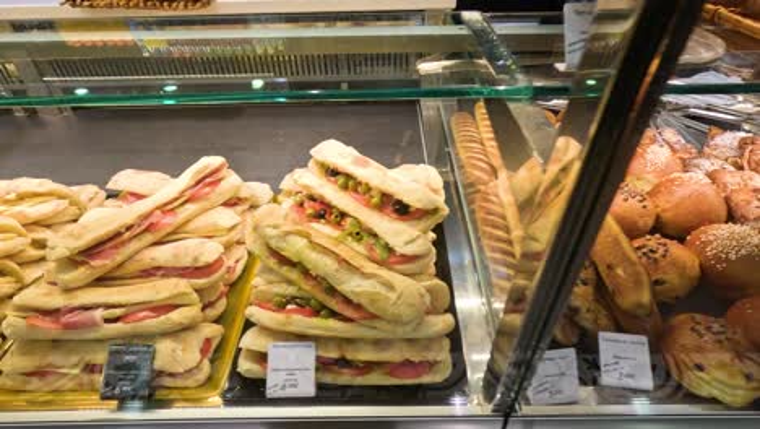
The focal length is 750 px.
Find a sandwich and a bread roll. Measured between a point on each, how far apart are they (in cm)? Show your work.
Sandwich: pixel (356, 358), depth ≈ 80.3 cm
Bread roll: pixel (621, 270), depth ≈ 81.9 cm
Difference across the image ≈ 30.2 cm
Depth difference = 81.9 − 80.3 = 1.6 cm
Straight-line distance = √(difference across the image² + depth difference²) = √(30.2² + 1.6²) = 30.2 cm
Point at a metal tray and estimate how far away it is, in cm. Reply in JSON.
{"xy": [366, 392], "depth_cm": 80.7}
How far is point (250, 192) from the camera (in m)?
0.969
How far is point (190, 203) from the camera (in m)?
0.882
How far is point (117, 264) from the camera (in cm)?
81.0
